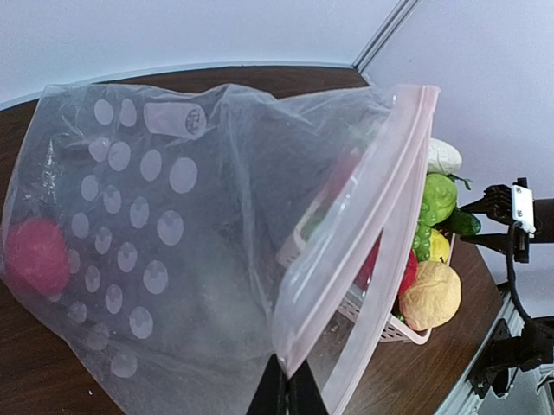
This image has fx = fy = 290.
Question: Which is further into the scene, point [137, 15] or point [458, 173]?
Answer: point [458, 173]

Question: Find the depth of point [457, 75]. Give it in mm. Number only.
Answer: 535

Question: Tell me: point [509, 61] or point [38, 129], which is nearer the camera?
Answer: point [38, 129]

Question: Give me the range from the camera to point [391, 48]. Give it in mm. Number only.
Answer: 641

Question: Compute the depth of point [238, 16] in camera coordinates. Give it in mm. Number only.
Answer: 428

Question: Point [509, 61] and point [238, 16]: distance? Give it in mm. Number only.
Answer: 556

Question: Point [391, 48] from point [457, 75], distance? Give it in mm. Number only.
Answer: 195

